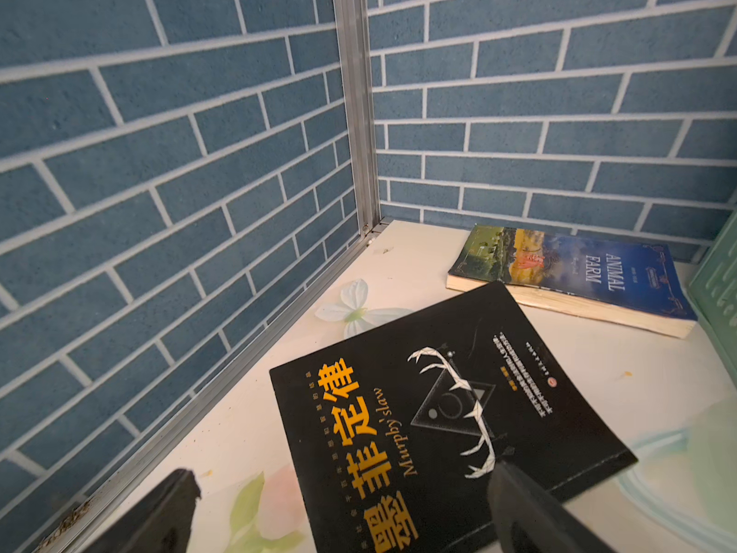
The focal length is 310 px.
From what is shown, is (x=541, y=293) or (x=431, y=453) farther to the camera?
(x=541, y=293)

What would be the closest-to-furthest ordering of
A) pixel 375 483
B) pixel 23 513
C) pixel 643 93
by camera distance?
pixel 375 483, pixel 23 513, pixel 643 93

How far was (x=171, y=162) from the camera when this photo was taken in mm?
286

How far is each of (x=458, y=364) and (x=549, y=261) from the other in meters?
0.22

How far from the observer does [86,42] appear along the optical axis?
21.6 centimetres

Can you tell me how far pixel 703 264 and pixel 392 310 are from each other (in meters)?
0.31

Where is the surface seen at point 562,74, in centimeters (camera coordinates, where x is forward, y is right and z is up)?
(38.2, 21.7, 21.2)

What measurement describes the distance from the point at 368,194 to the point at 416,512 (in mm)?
469

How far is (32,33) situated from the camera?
0.627ft

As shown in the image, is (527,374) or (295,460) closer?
(295,460)

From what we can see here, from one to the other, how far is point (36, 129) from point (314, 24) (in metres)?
0.33

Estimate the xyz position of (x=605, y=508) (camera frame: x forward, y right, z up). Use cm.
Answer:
(19.9, 14.8, -13.6)

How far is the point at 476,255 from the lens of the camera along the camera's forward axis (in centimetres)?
41.6

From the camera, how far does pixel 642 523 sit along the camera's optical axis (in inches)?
7.57

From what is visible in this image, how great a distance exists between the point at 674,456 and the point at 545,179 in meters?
0.32

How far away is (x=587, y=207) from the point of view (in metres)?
0.43

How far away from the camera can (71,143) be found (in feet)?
0.71

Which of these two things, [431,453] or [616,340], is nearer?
[431,453]

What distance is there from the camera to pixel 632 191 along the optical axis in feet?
1.32

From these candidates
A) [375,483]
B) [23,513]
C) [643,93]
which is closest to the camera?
[375,483]

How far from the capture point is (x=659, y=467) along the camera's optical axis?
0.711 ft

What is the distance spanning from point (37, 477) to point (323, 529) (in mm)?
336

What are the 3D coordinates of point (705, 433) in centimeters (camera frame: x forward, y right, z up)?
(23.3, 23.7, -10.4)
